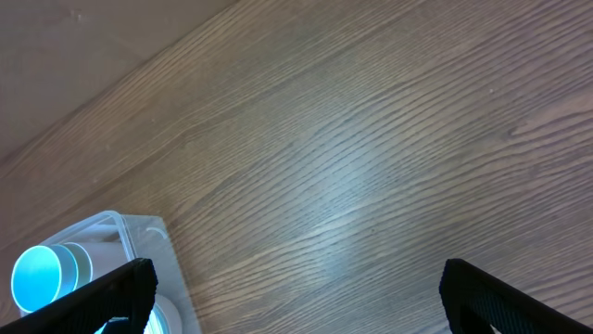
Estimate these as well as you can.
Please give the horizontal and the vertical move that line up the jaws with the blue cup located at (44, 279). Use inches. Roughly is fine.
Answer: Translate 12in left and 8in down.
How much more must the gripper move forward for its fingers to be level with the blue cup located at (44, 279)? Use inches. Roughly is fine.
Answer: 8in from the fingertips.
